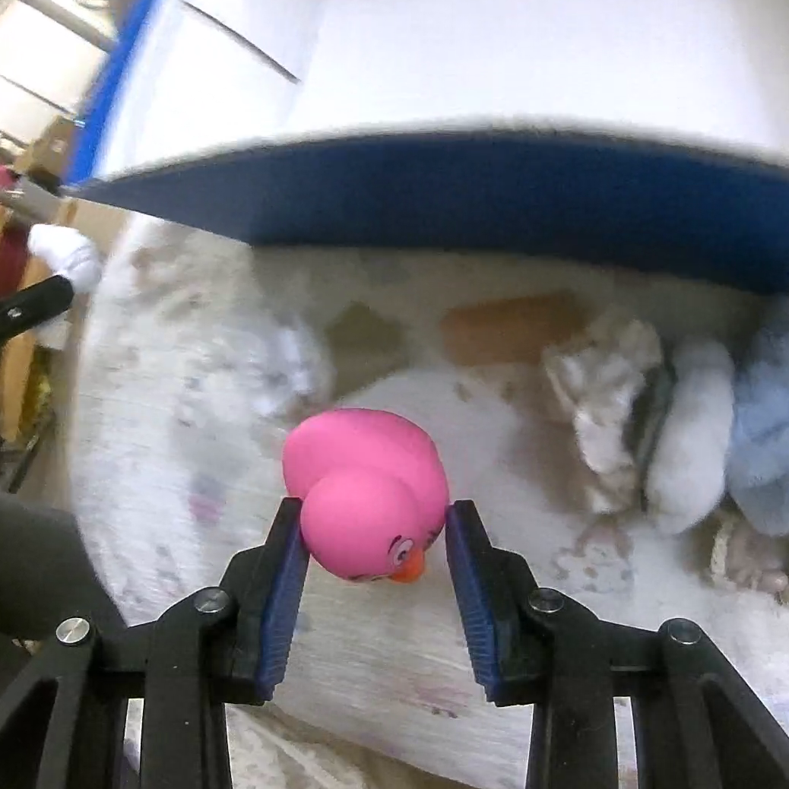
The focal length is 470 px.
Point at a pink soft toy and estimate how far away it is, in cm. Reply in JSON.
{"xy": [368, 477], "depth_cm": 10.6}
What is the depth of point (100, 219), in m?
1.31
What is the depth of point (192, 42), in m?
0.17
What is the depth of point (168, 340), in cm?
25.8
